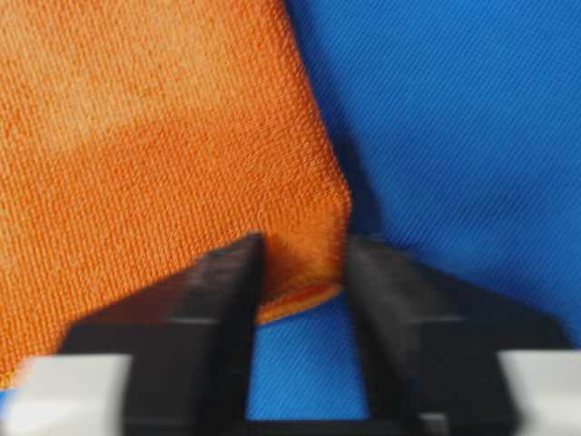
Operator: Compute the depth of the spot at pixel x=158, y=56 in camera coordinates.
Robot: Roughly 18.8 centimetres.
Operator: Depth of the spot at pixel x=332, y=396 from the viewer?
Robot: The spot at pixel x=332, y=396 sits about 17.8 centimetres away.
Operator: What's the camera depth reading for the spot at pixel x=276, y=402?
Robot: The depth is 18.0 centimetres.
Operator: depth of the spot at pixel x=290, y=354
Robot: That's 18.2 centimetres.
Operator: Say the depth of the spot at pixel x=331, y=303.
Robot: That's 18.3 centimetres.
